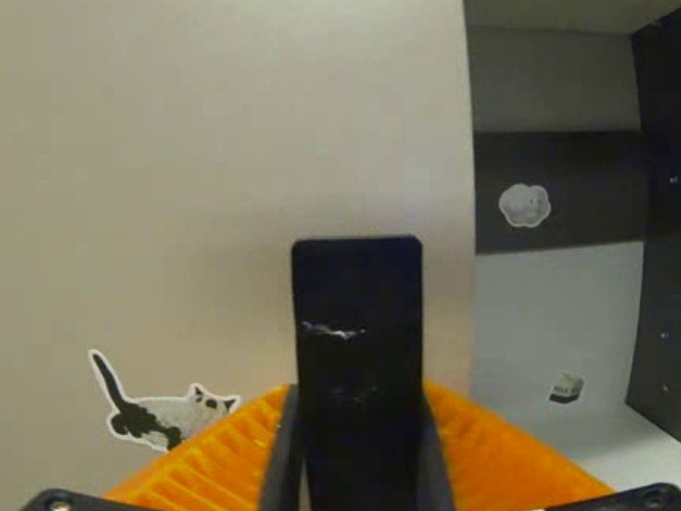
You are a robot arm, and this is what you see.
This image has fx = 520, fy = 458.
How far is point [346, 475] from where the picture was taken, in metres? about 0.120 m
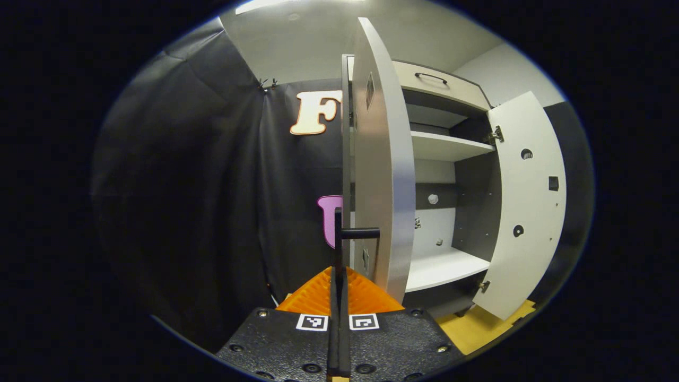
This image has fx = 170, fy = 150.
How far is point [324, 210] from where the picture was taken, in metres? about 0.714 m
